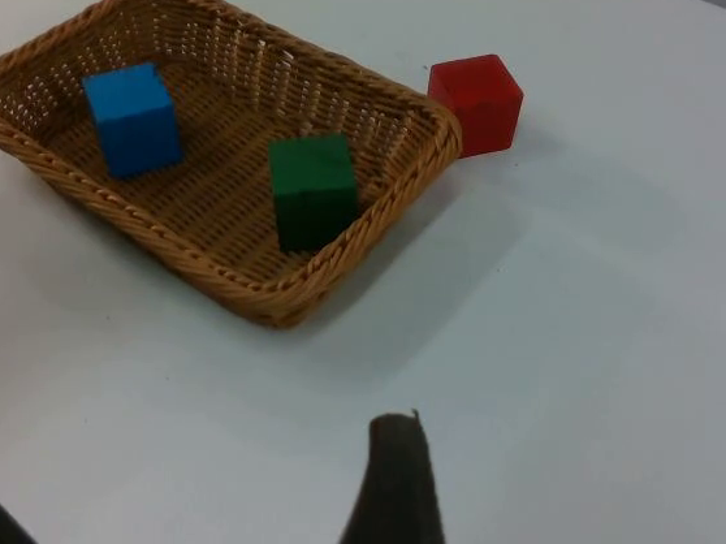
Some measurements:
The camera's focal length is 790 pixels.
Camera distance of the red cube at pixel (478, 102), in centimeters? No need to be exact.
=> approximately 53 centimeters
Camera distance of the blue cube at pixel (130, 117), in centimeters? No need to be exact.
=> approximately 51 centimeters
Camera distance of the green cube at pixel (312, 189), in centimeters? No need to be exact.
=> approximately 46 centimeters
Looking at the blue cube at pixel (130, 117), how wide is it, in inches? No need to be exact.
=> approximately 2 inches
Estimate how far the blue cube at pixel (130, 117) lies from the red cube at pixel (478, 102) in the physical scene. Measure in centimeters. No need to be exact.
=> approximately 23 centimeters
